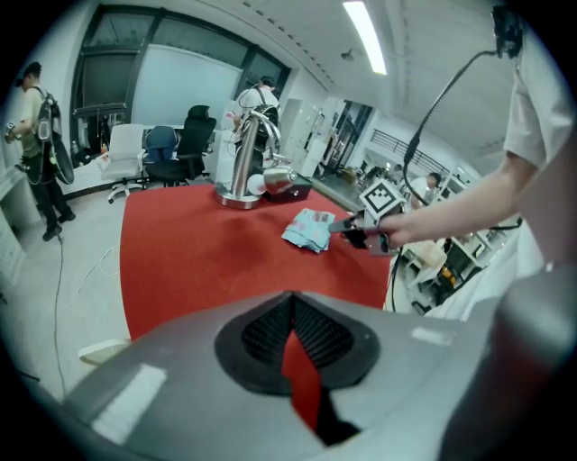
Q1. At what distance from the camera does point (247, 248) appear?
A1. 0.267 metres

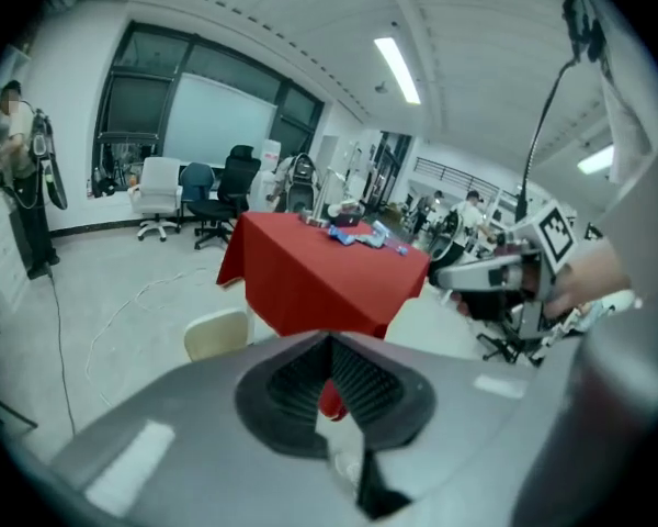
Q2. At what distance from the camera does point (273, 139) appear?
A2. 2.400 metres

